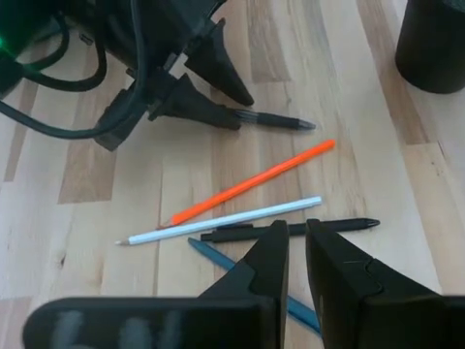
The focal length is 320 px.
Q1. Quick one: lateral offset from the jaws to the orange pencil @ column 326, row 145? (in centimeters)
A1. Should be 4.5 cm right.

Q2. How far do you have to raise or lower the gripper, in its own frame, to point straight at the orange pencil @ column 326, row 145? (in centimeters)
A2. Shift 2.0 cm down.

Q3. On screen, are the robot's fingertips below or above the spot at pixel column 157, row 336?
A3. In the image, the robot's fingertips are above the spot at pixel column 157, row 336.

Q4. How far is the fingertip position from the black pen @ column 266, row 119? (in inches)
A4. About 8.2 in from the black pen @ column 266, row 119.

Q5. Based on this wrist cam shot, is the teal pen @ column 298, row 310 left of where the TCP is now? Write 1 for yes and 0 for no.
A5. 0

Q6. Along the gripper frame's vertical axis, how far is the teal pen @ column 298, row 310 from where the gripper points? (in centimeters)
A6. The gripper should go 11.9 cm down.

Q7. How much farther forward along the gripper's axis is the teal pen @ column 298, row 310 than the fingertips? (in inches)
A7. About 3.4 in, forward only.

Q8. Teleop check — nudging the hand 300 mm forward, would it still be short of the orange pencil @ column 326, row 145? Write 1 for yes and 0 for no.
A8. 0

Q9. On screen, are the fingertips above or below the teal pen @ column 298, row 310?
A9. The fingertips appear above the teal pen @ column 298, row 310 in the camera image.

